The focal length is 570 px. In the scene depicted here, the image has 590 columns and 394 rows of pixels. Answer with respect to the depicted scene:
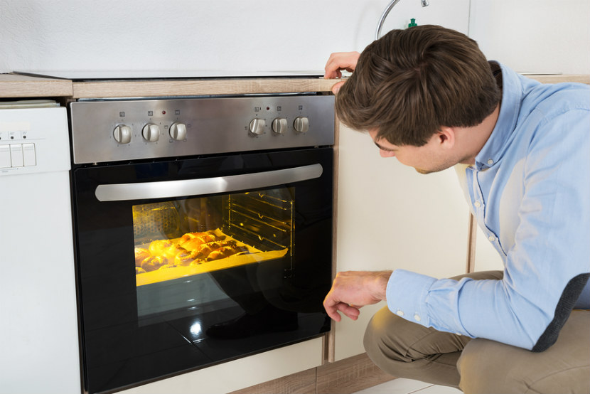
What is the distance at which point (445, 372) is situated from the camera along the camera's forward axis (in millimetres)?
1322

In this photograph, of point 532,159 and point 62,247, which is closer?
point 532,159

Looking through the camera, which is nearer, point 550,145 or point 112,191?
point 550,145

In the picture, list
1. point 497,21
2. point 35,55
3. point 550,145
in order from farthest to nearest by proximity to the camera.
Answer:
point 497,21 > point 35,55 > point 550,145

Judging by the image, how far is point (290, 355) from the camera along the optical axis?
5.13ft

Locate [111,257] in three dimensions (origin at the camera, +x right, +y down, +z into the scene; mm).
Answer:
(-399, 132, 1243)

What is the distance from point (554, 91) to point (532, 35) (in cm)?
164

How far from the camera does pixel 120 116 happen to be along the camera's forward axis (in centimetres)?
119

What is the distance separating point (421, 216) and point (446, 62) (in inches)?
33.7

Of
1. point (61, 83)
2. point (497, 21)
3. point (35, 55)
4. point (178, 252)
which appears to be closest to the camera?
point (61, 83)

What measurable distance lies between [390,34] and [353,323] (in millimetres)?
930

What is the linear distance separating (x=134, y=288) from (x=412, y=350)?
65 centimetres

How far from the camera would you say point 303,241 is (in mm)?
1498

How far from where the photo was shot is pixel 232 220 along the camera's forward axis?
1393 mm

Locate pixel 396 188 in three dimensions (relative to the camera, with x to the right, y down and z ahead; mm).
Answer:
(290, -23, 1631)

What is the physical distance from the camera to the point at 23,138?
1101 mm

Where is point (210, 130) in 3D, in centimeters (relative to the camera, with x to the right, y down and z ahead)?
(-19, -15, 129)

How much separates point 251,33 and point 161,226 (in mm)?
910

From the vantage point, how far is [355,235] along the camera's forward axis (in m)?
1.59

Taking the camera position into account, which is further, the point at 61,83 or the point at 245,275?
the point at 245,275

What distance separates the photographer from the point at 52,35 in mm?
1638

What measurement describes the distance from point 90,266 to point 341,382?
0.90 metres

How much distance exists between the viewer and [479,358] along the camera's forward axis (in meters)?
1.05
